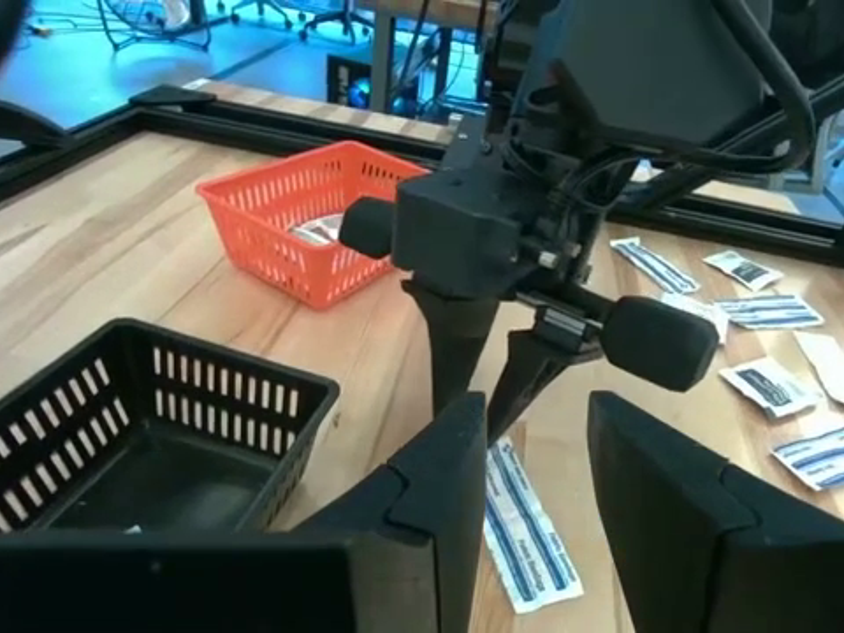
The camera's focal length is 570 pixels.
In order to align with the orange basket at pixel (x=268, y=199), should the arm translate left or right?
Answer:
Left
How much left-right adjustment before the fingers are lined up with the white strip packet at pixel (x=834, y=370)?
Answer:
25.2 centimeters right
Estimate the distance from the camera to the white strip packet at pixel (x=834, y=370).
Answer:
43.1 centimeters
